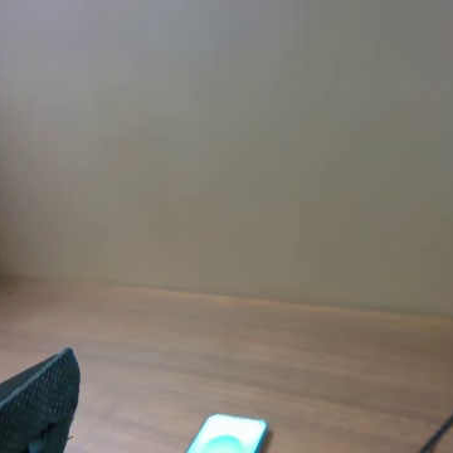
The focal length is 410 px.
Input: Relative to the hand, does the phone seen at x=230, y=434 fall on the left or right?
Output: Left, no doubt.
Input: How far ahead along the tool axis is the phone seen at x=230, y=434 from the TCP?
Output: About 215 mm, forward only.
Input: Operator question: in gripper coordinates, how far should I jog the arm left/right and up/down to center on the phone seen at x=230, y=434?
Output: You'd move 47 mm left and 293 mm down.
